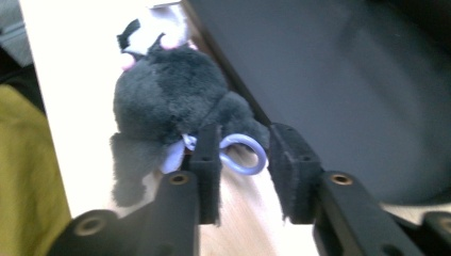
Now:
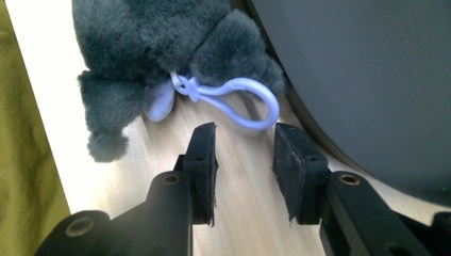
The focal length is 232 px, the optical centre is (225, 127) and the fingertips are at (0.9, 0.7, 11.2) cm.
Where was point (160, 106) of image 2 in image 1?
[172, 161]
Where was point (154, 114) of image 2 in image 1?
[167, 168]
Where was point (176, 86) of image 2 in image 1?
[187, 144]
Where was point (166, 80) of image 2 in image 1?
[179, 140]
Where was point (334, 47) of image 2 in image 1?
[301, 109]
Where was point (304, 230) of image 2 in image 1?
out of view
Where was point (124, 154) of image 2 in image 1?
[142, 200]
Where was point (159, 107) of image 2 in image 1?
[171, 161]
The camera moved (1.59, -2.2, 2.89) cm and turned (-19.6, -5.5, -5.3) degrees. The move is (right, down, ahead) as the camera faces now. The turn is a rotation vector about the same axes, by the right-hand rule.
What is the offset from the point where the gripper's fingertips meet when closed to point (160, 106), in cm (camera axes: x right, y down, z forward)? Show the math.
Match in image 1: (172, 161)
Lens distortion: small
Without the rotation = (172, 161) rotated by (19.6, 5.5, 5.3) degrees = (195, 77)
Disparity in x = 195 - 160 = 35 px
Pixels from centre = 195 - 225 = -30 px
Depth = (focal length * move right - pixels from centre * move ahead) / disparity = (232 * 1.59 - (-30) * 2.89) / 35 = (368.88 - (-86.7)) / 35 = 455.58 / 35 = 13.0 cm
Right of the camera = (x - centre x) * depth / focal length = (160 - 225) * 13.0 / 232 = -3.6 cm
Down from the camera = (y - centre y) * depth / focal length = (106 - 127) * 13.0 / 232 = -1.2 cm
From the fingertips = (right, down, depth) - fingertips = (-3.6, -1.2, 13.0) - (0.9, 0.7, 11.2) = (-4.5, -1.9, 1.8) cm
Is that point where the fingertips would close? no
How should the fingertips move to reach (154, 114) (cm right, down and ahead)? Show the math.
Match in image 1: (167, 168)
Lens distortion: small
Without the rotation = (167, 168) rotated by (19.6, 5.5, 5.3) degrees = (190, 83)
Disparity in x = 190 - 154 = 36 px
Pixels from centre = 190 - 225 = -35 px
Depth = (focal length * move right - pixels from centre * move ahead) / disparity = (232 * 1.59 - (-35) * 2.89) / 36 = (368.88 - (-101.15)) / 36 = 470.03 / 36 = 13.1 cm
Right of the camera = (x - centre x) * depth / focal length = (154 - 225) * 13.1 / 232 = -4.0 cm
Down from the camera = (y - centre y) * depth / focal length = (114 - 127) * 13.1 / 232 = -0.7 cm
From the fingertips = (right, down, depth) - fingertips = (-4.0, -0.7, 13.1) - (0.9, 0.7, 11.2) = (-4.9, -1.4, 1.9) cm
Is that point where the fingertips would close? no
